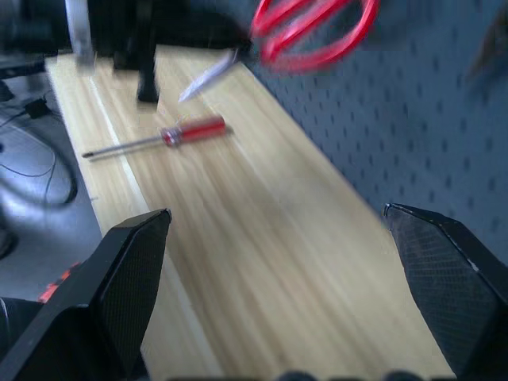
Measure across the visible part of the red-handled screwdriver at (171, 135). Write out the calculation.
Real size ≈ 17.7 cm
Opposite edges: (83, 157), (225, 123)
Size in the image = √((225 - 83)² + (157 - 123)²) = 146 px
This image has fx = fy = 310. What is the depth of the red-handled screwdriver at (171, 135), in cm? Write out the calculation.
Depth = focal length × real size / size in the image = 310 × 17.7 / 146 = 37.6 cm
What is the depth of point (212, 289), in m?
0.30
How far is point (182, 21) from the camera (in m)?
0.20
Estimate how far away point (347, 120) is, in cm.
34.7
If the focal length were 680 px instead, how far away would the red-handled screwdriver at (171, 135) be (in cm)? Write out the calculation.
Depth = focal length × real size / size in the image = 680 × 17.7 / 146 = 82.4 cm
